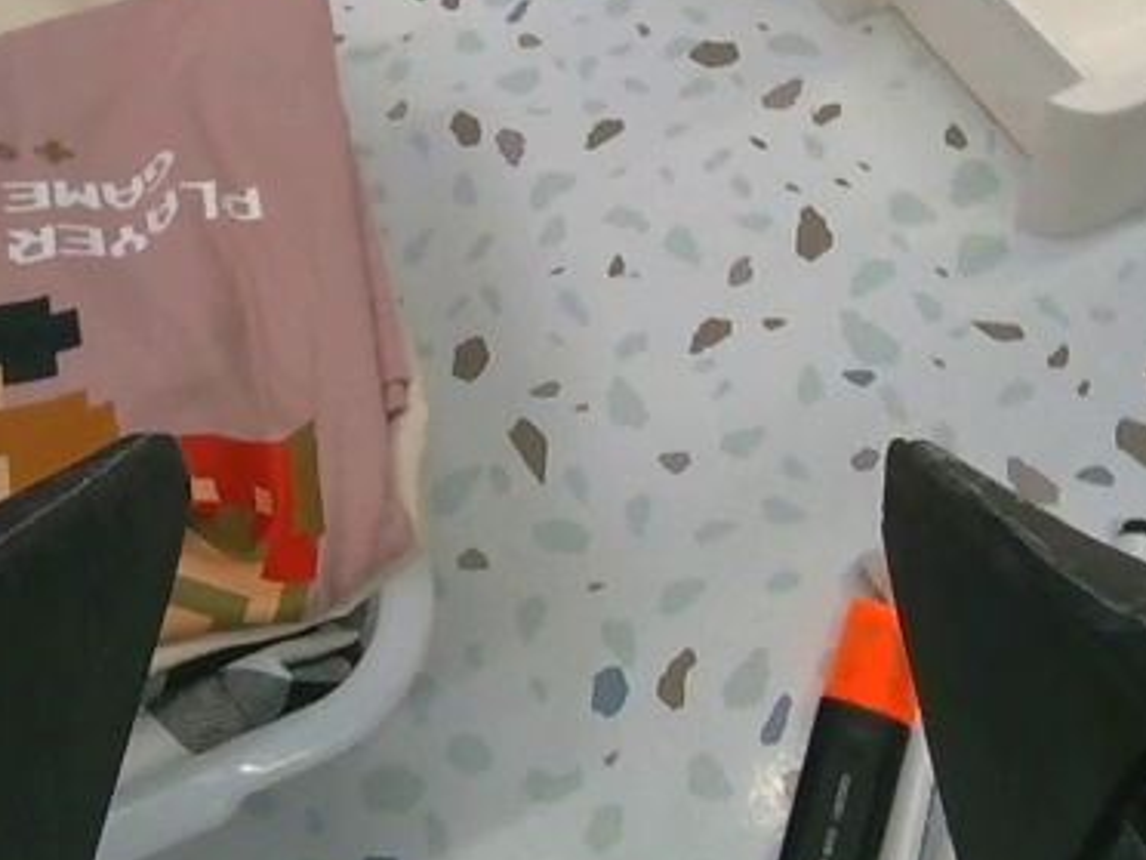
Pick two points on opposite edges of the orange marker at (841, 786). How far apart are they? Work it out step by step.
Physical span ≈ 2.6 cm
Opposite edges: (801, 775), (890, 800)
Span in pixels = √((890 - 801)² + (800 - 775)²) = 92 px
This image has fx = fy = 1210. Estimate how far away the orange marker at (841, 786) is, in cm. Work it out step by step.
Depth = focal length × physical span / span in pixels = 1210 × 2.6 / 92 = 34.2 cm
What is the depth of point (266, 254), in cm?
34.6
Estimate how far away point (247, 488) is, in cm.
30.9
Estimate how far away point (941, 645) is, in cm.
12.3
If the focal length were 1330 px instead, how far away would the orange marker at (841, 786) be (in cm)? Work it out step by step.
Depth = focal length × physical span / span in pixels = 1330 × 2.6 / 92 = 37.6 cm
